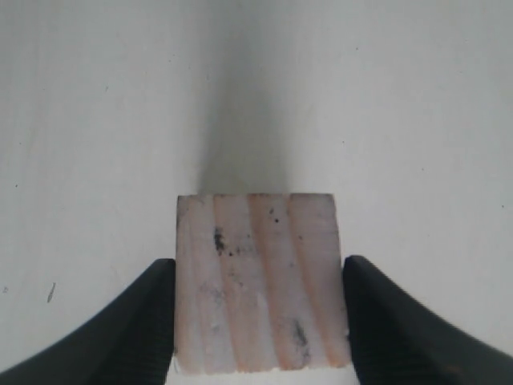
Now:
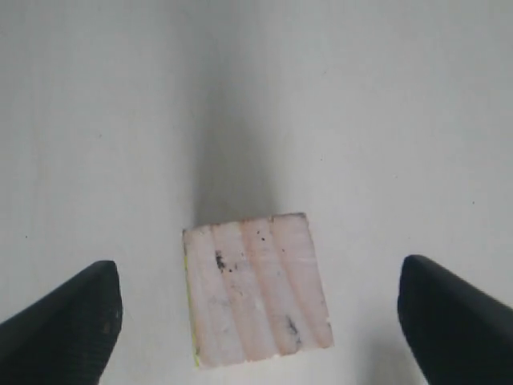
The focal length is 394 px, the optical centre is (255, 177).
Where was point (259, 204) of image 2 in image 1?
[269, 182]
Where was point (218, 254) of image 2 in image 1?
[218, 232]
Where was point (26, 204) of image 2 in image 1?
[18, 151]
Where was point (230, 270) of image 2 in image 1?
[230, 254]
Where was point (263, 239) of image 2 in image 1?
[276, 220]
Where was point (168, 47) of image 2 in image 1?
out of view
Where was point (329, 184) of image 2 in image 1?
[349, 171]
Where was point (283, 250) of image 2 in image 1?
[300, 237]
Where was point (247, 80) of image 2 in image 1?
[273, 45]
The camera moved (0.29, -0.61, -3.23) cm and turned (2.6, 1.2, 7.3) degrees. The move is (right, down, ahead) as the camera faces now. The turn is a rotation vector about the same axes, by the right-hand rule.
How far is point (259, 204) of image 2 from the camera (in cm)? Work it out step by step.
Match in image 1: (269, 182)
Lens distortion: small
Corrected for the turn = (269, 182) rotated by (-2.6, -1.2, -7.3) degrees = (262, 199)
Parallax in y = 199 - 204 = -5 px, too small to triangulate
Depth: about 35.0 cm
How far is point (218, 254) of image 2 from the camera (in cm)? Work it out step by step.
Match in image 1: (218, 232)
Lens distortion: small
Corrected for the turn = (218, 232) rotated by (-2.6, -1.2, -7.3) degrees = (218, 255)
Parallax in y = 255 - 254 = 1 px, too small to triangulate
Depth: about 14.8 cm
